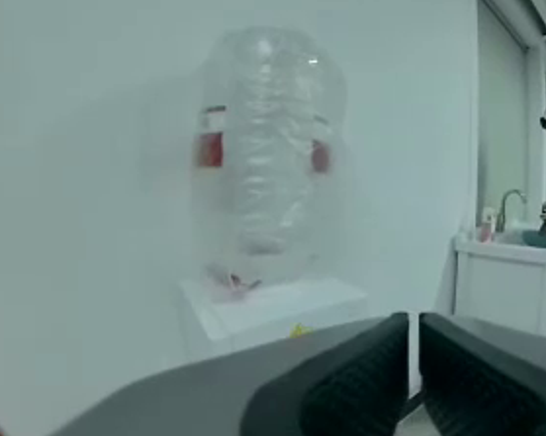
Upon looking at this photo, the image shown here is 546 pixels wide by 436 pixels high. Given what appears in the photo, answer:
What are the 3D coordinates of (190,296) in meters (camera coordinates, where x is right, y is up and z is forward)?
(-0.148, -0.137, 0.564)

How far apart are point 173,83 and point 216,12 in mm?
197

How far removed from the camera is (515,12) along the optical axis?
4.849 feet

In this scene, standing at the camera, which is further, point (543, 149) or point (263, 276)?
point (543, 149)

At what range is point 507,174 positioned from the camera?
1788 millimetres

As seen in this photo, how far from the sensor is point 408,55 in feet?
3.007

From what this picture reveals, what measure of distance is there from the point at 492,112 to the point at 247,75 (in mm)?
1969

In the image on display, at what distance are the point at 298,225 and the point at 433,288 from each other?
902mm

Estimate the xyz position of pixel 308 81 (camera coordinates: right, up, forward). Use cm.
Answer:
(5.1, 24.9, 51.5)

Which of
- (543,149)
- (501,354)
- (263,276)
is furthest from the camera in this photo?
(543,149)

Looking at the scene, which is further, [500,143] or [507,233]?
[500,143]

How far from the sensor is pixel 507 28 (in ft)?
5.508

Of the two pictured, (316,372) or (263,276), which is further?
(263,276)

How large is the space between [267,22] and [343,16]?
0.269m

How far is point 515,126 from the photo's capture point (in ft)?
5.995

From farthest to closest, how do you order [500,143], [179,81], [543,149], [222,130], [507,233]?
[543,149] > [500,143] > [507,233] > [179,81] > [222,130]

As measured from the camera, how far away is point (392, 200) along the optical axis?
96.6 cm

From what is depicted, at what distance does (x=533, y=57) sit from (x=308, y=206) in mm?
3207

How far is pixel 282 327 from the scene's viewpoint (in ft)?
1.574

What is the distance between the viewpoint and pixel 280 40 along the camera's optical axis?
48.3cm

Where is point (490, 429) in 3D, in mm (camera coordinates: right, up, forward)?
(49, -60, 57)

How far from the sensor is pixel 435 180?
3.499 feet

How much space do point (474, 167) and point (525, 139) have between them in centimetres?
156.3
